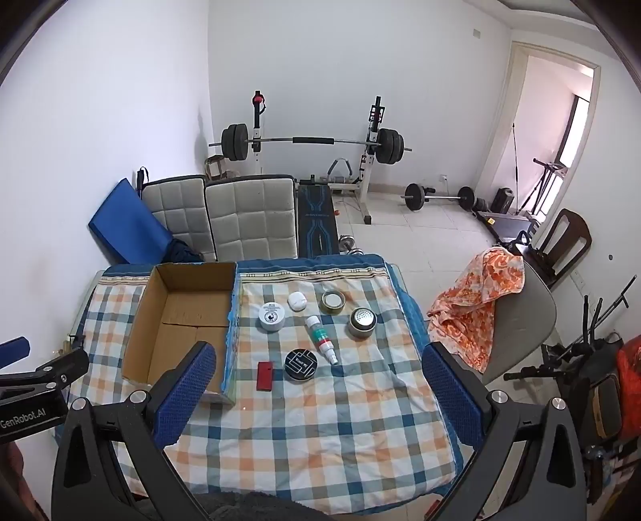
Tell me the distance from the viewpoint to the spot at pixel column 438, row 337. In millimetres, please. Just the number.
984
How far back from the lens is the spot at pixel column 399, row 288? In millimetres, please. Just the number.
722
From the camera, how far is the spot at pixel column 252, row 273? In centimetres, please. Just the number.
74.5
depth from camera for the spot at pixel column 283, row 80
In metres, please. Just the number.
1.685
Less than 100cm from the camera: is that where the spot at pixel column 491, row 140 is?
no
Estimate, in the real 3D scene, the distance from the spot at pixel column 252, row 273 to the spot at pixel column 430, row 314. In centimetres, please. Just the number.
82.5
